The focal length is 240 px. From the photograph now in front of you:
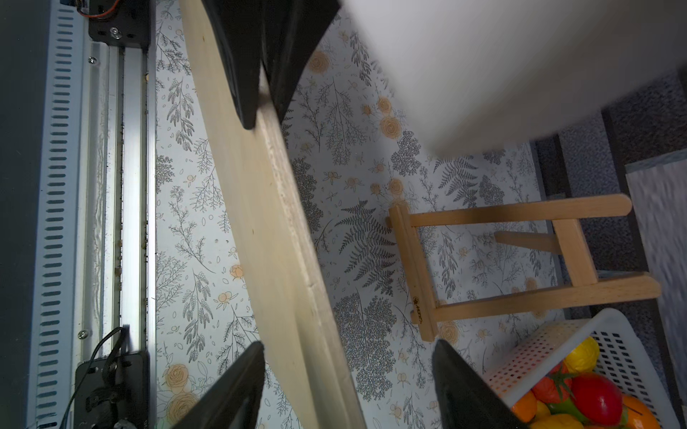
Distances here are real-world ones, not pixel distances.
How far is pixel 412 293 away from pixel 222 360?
286mm

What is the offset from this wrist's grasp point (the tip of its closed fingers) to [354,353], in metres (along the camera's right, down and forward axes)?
(0.011, 0.151, 0.284)

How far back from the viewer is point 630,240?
41.7cm

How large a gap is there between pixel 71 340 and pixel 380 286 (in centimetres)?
41.4

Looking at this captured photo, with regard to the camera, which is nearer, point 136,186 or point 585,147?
point 136,186

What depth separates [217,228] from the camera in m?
0.357

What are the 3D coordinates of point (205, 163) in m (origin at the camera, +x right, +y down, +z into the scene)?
(-0.215, -0.075, 0.365)

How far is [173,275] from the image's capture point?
0.334 metres

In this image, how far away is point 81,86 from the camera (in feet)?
1.119

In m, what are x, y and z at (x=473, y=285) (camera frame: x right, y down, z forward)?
(0.236, 0.120, 0.449)

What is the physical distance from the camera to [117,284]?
1.063ft

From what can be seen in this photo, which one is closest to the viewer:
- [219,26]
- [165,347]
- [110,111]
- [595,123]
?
[219,26]

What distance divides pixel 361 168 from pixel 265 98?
340mm

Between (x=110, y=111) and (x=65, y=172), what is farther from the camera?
(x=110, y=111)

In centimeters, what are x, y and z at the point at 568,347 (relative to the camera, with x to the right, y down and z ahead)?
(32.3, 17.9, 34.9)

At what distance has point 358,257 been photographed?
403 millimetres

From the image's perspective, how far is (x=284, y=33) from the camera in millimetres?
73

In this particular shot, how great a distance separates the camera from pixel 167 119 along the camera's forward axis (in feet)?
1.188

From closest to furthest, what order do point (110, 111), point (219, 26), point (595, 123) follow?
1. point (219, 26)
2. point (110, 111)
3. point (595, 123)

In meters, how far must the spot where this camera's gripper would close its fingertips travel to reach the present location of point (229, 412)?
0.043

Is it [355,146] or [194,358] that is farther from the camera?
[355,146]

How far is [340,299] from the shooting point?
38.6 cm

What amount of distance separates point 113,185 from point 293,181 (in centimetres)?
39.1

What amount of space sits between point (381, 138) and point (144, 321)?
17.55 inches

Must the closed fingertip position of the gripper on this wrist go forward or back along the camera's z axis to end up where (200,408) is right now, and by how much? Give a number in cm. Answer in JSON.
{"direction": "back", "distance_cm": 3.0}

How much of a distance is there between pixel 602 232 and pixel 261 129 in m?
0.631

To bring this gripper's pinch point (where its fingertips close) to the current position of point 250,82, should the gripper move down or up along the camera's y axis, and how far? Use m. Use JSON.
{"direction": "up", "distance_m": 0.094}
